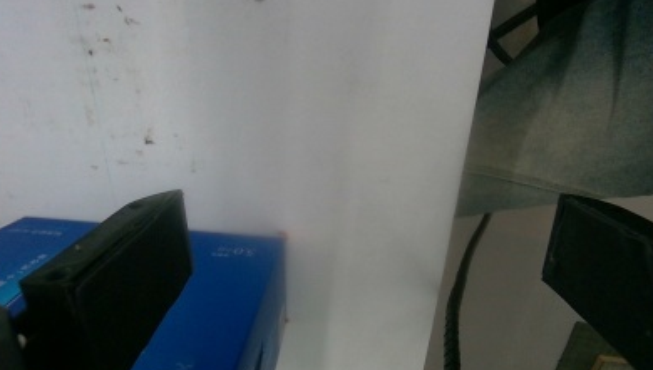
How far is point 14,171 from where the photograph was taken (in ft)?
1.050

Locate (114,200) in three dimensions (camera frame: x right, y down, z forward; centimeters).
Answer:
(-18.7, 1.3, 32.2)

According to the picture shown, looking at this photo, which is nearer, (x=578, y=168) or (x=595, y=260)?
(x=595, y=260)

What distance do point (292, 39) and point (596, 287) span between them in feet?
0.791

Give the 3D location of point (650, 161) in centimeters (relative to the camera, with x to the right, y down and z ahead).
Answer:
(33.1, -2.4, 36.5)

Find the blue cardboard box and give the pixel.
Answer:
(218, 323)

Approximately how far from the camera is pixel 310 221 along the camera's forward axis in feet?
1.031

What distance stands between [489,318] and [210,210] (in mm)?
1112

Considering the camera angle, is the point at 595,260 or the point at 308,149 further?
the point at 308,149

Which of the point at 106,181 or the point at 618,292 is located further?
the point at 106,181

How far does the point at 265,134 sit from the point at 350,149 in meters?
0.069

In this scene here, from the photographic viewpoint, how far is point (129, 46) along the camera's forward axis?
10.79 inches

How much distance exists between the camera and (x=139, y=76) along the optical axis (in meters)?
0.282

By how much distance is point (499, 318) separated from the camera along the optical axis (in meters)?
1.140

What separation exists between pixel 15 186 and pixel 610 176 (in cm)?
58.2

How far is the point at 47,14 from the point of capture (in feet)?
0.888

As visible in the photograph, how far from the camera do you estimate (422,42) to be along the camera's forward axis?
258 mm

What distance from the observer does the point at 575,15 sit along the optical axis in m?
0.401
